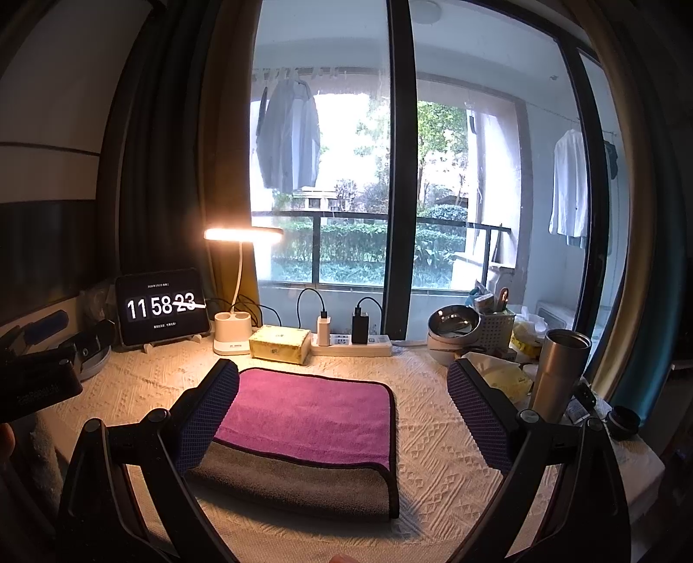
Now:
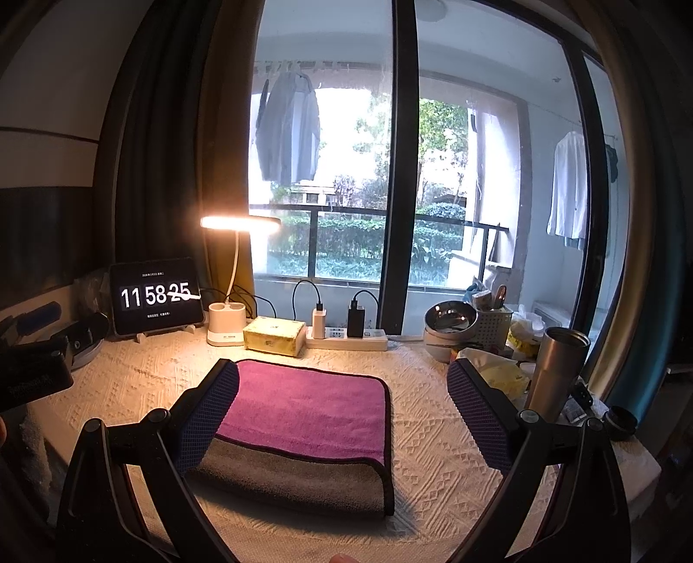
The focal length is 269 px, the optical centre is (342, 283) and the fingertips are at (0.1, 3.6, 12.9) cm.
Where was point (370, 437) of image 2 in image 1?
[376, 442]
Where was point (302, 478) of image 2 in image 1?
[310, 483]
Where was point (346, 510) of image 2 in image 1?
[353, 514]
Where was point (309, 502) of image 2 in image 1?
[316, 506]
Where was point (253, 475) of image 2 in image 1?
[262, 481]
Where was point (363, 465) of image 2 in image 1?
[369, 469]
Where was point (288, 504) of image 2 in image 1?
[296, 509]
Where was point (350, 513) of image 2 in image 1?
[356, 517]
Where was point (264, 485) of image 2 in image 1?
[273, 491]
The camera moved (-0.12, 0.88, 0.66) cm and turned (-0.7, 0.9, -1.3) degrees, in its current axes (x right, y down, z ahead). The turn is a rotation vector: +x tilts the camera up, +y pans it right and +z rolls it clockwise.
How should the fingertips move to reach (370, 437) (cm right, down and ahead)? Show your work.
Same point in image 1: (376, 442)
Lens distortion: too large to triangulate
Depth by eye ≈ 32.0 cm
Right of the camera ≈ 3.8 cm
Down from the camera ≈ 20.9 cm
From the fingertips = (right, down, depth) - fingertips = (3.8, 20.9, 32.0) - (0.1, 3.6, 12.9) = (3.7, 17.3, 19.1) cm
Would closing now pinch that exact spot? no
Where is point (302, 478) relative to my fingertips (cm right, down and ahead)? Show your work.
Same point in image 1: (310, 483)
Lens distortion: too large to triangulate
Depth by eye ≈ 23.6 cm
Right of the camera ≈ -4.4 cm
Down from the camera ≈ 21.5 cm
From the fingertips = (right, down, depth) - fingertips = (-4.4, 21.5, 23.6) - (0.1, 3.6, 12.9) = (-4.5, 17.9, 10.7) cm
Would closing now pinch that exact spot? no
